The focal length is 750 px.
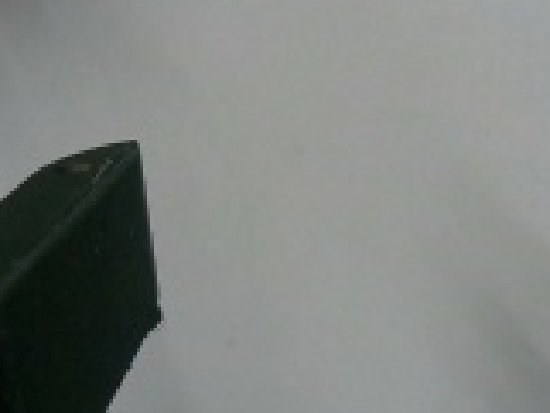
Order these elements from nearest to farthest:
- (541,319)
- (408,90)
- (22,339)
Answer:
(22,339)
(541,319)
(408,90)

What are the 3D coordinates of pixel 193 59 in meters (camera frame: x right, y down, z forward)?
(-0.027, -0.051, 0.264)

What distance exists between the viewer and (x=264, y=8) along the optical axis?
10.45 inches

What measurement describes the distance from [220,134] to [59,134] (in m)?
0.063

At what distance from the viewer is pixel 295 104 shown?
0.765 ft

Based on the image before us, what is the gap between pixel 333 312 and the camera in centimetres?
18.7

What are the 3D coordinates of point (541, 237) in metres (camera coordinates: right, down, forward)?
(0.065, 0.008, 0.175)

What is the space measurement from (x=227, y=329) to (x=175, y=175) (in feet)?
0.195

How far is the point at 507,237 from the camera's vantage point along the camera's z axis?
0.179m

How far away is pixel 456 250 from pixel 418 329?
2.3 centimetres

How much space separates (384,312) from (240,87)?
100mm

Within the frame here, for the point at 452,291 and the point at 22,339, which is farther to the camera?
the point at 452,291

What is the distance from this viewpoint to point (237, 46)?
25.9 cm

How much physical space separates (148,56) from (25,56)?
0.187ft

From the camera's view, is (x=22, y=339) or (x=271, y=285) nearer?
(x=22, y=339)

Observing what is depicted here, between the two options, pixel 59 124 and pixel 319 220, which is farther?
pixel 59 124

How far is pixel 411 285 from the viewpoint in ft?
0.598

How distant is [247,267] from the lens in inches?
8.06

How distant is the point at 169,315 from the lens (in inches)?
8.13

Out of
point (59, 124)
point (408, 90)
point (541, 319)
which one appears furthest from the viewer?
point (59, 124)

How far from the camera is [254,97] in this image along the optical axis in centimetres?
24.2

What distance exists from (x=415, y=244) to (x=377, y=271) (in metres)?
0.012

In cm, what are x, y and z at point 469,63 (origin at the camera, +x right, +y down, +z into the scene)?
(5.8, -4.3, 21.5)
